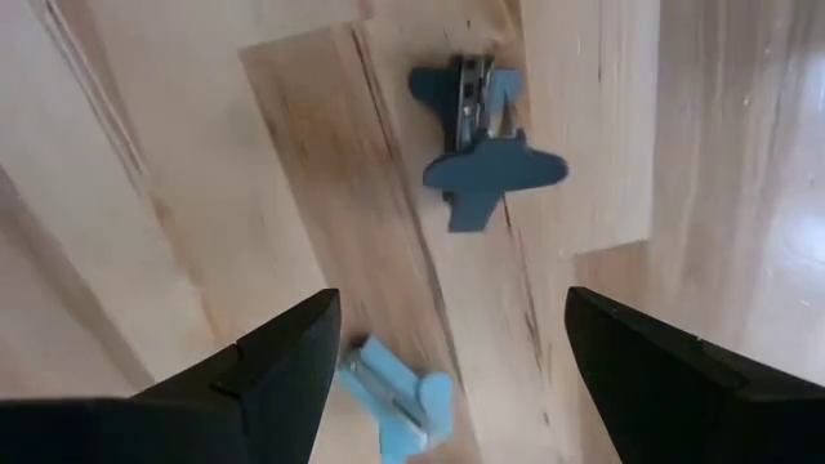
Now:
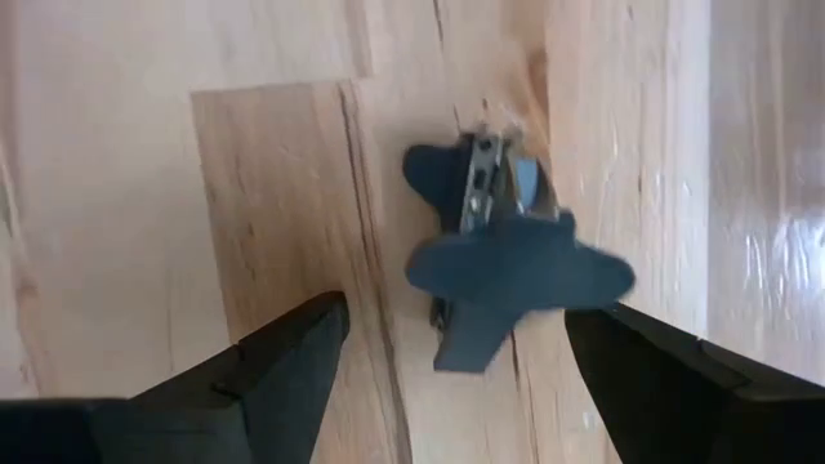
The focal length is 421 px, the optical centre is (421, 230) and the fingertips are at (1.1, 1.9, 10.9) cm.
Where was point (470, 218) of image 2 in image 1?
[464, 122]
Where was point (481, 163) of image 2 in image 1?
[469, 78]
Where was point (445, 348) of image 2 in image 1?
[454, 218]
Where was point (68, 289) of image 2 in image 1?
[188, 205]
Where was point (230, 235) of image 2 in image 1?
[290, 156]
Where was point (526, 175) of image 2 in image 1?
[505, 83]
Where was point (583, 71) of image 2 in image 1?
out of view
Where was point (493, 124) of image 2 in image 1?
[476, 42]
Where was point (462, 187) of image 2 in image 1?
[456, 98]
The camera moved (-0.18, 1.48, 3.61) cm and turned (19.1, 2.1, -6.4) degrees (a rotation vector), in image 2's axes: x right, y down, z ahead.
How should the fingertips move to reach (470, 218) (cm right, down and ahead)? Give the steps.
In image 1: (464, 122)
Lens distortion: small
Without the rotation = (464, 122) rotated by (-19.1, -2.1, 6.4) degrees = (451, 269)
Shift in y = 269 − 218 = 51 px
Pixels from centre = 269 − 230 = 39 px
Depth = (focal length × move down − pixels from centre × move ahead) / shift = (421 × 1.48 − 39 × 3.61) / 51 = (623.08 − 140.79) / 51 = 482.29 / 51 = 9.5 cm
Right of the camera = (x − centre x) × depth / focal length = (470 − 421) × 9.5 / 421 = 1.1 cm
Down from the camera = (y − centre y) × depth / focal length = (218 − 230) × 9.5 / 421 = -0.3 cm
From the fingertips = (right, down, depth) − fingertips = (1.1, -0.3, 9.5) − (1.1, 1.9, 10.9) = (0.0, -2.2, -1.4) cm
Is that point where the fingertips would close? no
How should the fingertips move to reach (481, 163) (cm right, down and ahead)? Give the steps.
In image 1: (469, 78)
Lens distortion: small
Without the rotation = (469, 78) rotated by (-19.1, -2.1, 6.4) degrees = (459, 229)
Shift in y = 229 − 163 = 66 px
Pixels from centre = 229 − 230 = -1 px
Depth = (focal length × move down − pixels from centre × move ahead) / shift = (421 × 1.48 − (-1) × 3.61) / 66 = (623.08 − (-3.61)) / 66 = 626.69 / 66 = 9.5 cm
Right of the camera = (x − centre x) × depth / focal length = (481 − 421) × 9.5 / 421 = 1.4 cm
Down from the camera = (y − centre y) × depth / focal length = (163 − 230) × 9.5 / 421 = -1.5 cm
From the fingertips = (right, down, depth) − fingertips = (1.4, -1.5, 9.5) − (1.1, 1.9, 10.9) = (0.3, -3.4, -1.4) cm
Is that point where the fingertips would close? no
